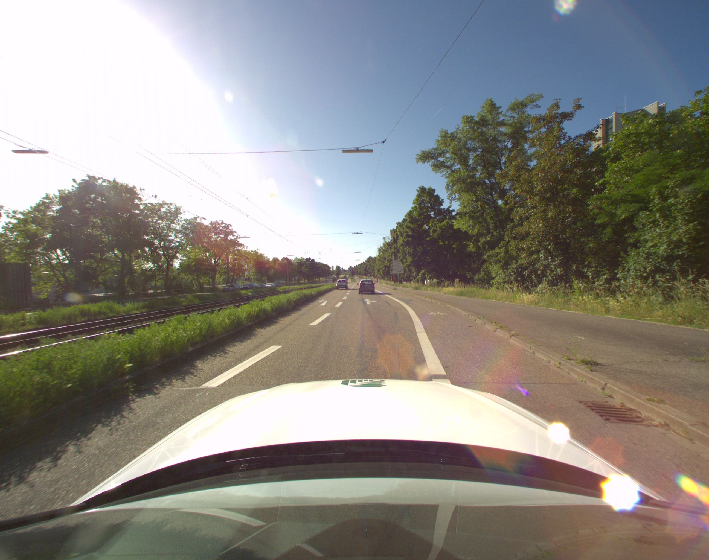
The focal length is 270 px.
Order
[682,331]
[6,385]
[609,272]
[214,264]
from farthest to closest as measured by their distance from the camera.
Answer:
[214,264]
[609,272]
[682,331]
[6,385]

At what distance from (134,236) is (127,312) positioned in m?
29.9

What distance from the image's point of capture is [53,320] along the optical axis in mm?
10072

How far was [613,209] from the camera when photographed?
17.4 metres

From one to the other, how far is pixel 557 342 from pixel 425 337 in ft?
9.13

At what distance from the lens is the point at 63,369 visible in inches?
132

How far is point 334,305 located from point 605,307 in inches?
464

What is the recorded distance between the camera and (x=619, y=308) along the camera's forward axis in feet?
26.7

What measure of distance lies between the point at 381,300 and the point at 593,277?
11.2 m

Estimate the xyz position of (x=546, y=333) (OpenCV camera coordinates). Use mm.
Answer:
(4532, 1327, 6443)

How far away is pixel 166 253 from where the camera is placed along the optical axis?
34.8m

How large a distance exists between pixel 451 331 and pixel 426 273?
2801 centimetres

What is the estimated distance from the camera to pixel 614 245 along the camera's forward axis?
1094 cm

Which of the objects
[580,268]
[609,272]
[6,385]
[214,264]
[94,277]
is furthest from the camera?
[214,264]

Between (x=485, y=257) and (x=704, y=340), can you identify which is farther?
(x=485, y=257)

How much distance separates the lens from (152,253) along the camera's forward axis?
1596 inches

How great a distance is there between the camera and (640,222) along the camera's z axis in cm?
911

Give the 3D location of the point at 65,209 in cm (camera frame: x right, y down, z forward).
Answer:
(-3335, -768, 3013)

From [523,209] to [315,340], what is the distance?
13162 mm

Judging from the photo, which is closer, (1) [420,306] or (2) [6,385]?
(2) [6,385]

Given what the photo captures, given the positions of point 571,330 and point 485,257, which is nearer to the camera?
point 571,330

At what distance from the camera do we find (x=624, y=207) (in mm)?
16312

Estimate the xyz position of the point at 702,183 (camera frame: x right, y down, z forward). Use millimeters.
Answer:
(17828, -4880, 13778)
